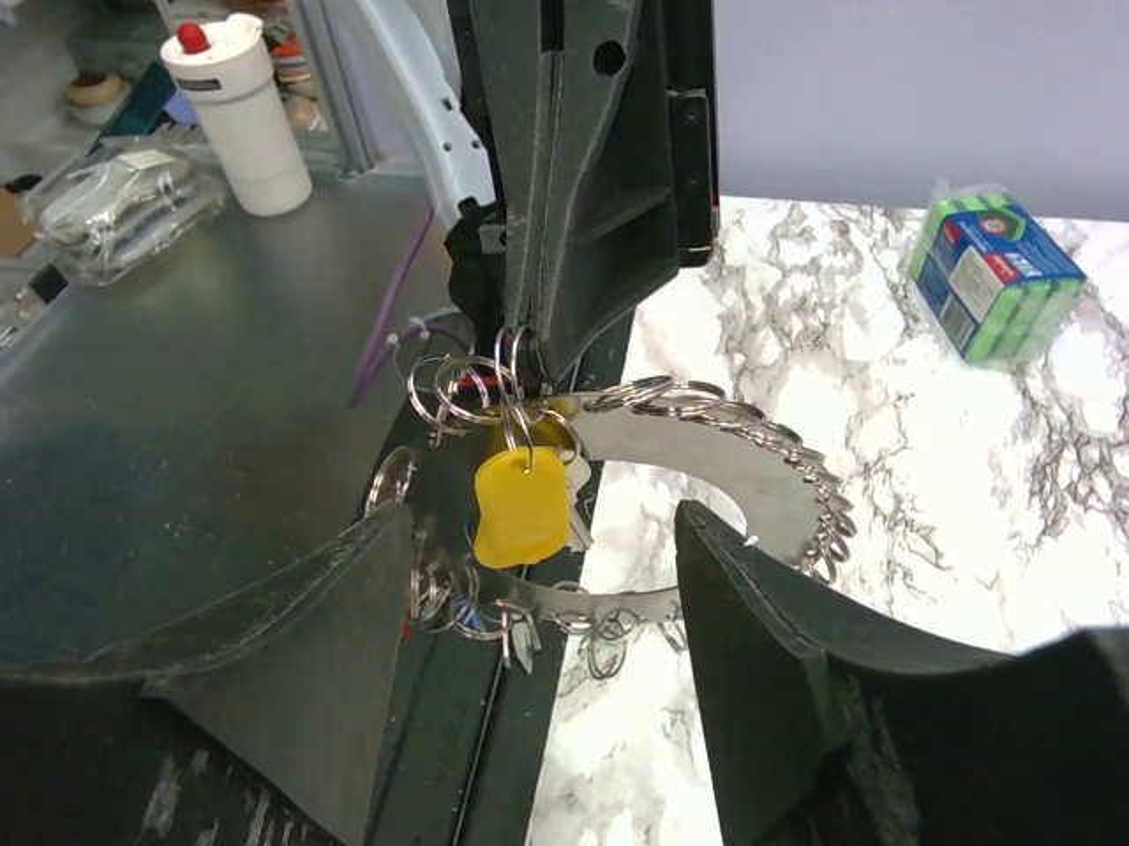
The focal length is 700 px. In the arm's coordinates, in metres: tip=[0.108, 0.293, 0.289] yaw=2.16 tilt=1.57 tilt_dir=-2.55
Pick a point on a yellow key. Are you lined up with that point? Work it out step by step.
Yellow key: at (523, 503)
Where the gripper would land if it went straight down: (571, 801)
Error right in the image ≈ -0.006 m
Error up in the image ≈ 0.016 m
Image right, in the arm's axes = (cos(yaw), sin(yaw)) = (cos(2.16), sin(2.16)) = (-0.556, 0.831)
Image up, in the arm's axes = (-sin(yaw), cos(yaw)) = (-0.831, -0.556)
Move = error right · image right + error up · image up = -0.006 · (-0.556, 0.831) + 0.016 · (-0.831, -0.556) = (-0.010, -0.014) m
Target = tip + move = (0.108, 0.293) + (-0.010, -0.014) = (0.098, 0.279) m
Distance to move = √((-0.010)² + (-0.014)²) = 0.017 m
Lined up (within 0.02 m)? 0.017 < 0.02, so yes
